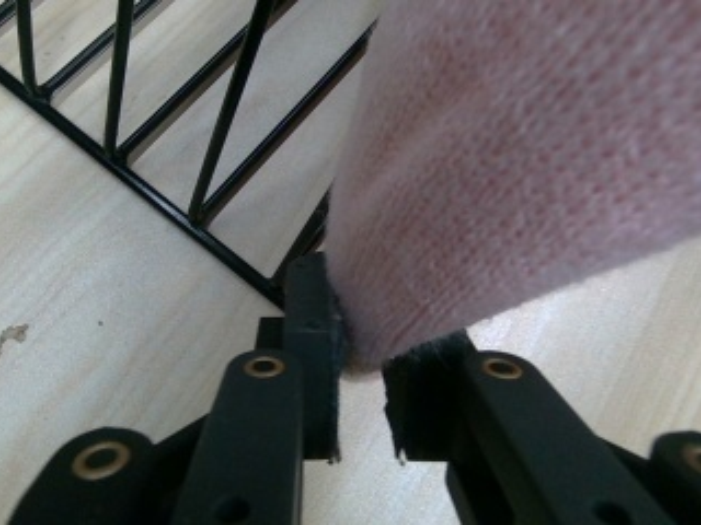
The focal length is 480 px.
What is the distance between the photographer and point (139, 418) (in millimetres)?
130

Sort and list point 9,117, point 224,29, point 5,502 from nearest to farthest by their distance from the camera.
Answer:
1. point 5,502
2. point 9,117
3. point 224,29

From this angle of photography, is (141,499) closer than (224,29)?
Yes

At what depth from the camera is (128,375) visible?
0.434 feet

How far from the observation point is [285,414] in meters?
0.061

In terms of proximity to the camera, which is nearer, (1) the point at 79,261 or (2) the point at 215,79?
(1) the point at 79,261

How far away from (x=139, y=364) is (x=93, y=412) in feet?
0.059

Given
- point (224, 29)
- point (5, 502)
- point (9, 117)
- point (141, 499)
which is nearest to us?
point (141, 499)

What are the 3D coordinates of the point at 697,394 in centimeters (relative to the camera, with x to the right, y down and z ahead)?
(11.4, 4.4, 16.6)

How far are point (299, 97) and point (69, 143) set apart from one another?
76 mm

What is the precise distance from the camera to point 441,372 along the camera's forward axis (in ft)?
0.254

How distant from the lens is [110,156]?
0.141 meters

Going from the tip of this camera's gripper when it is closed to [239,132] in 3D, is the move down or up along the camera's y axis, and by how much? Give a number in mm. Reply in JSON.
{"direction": "up", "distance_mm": 51}

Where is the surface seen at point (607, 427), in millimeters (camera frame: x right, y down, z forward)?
(82, 53, 158)

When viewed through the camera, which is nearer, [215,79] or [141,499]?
[141,499]

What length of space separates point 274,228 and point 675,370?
0.464 ft

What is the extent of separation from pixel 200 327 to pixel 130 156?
60 millimetres

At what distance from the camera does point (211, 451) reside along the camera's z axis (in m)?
0.054

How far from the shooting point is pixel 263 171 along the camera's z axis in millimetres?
154

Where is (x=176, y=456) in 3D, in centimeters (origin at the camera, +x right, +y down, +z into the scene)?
(-2.3, 2.5, 6.0)

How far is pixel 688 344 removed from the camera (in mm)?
170

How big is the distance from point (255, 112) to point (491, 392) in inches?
4.94

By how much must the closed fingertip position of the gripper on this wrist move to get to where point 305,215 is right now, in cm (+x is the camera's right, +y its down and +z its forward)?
(-1.5, -2.3, 4.0)

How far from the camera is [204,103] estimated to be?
0.513 feet

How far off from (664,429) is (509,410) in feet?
0.435

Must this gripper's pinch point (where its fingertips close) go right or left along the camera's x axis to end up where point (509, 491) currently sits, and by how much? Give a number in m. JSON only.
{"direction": "right", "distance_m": 0.017}

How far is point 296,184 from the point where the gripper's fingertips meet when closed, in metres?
0.056
